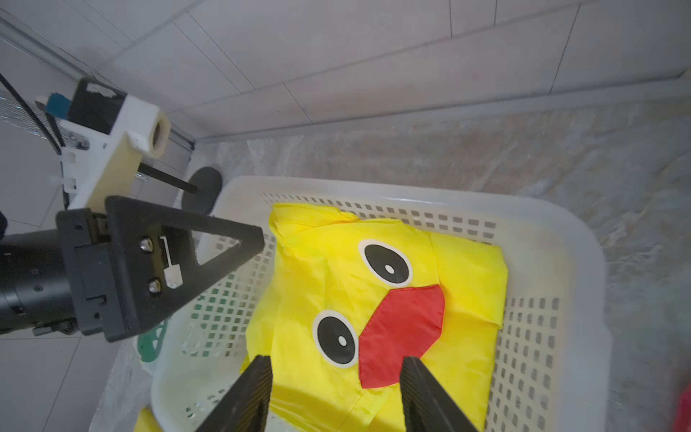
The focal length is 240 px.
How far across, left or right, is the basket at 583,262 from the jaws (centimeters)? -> Right: 13.4 cm
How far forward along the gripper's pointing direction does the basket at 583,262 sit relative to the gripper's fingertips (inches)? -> Around 1.9 in
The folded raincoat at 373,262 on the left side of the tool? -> No
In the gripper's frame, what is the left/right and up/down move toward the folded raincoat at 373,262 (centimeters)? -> Right: 3.6 cm; down: 5.6 cm
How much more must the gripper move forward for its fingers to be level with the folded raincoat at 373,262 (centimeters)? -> Around 14.5 cm
